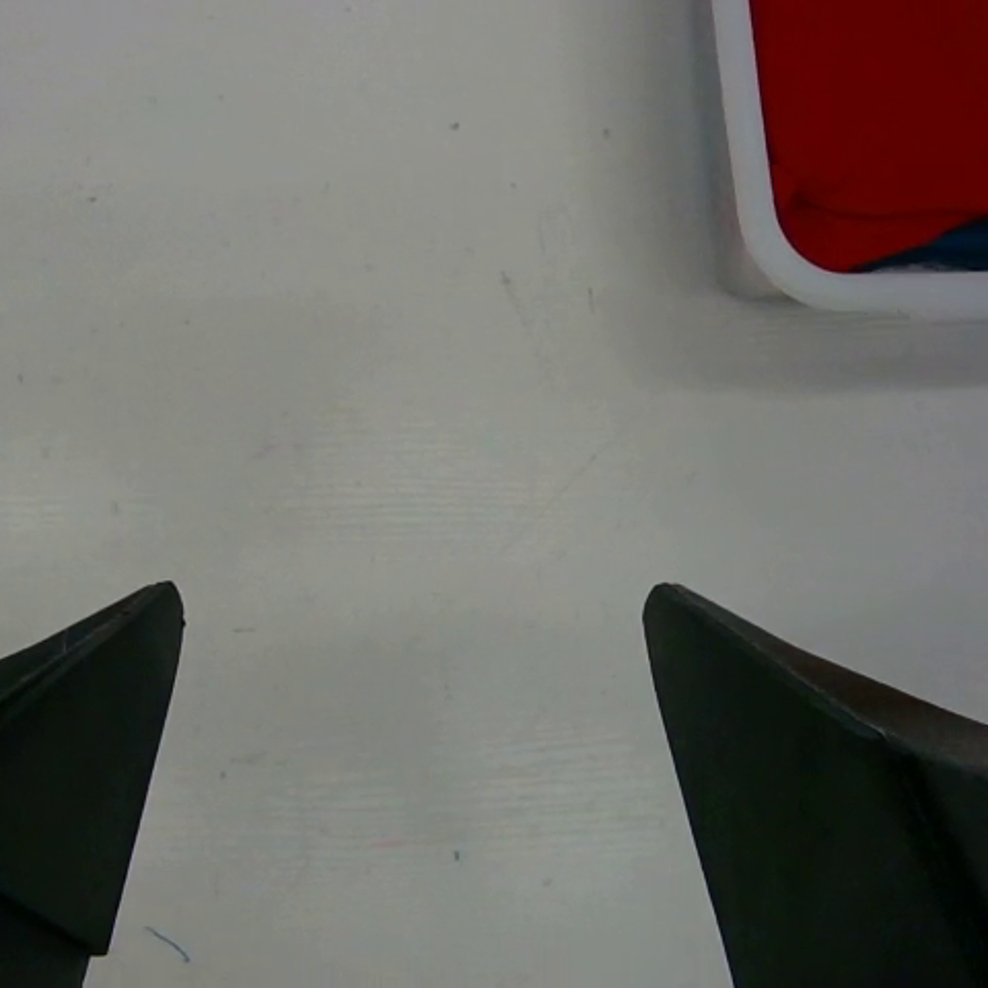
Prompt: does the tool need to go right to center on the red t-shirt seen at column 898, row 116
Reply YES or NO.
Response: YES

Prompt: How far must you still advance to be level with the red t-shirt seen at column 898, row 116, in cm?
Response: 28.8 centimetres

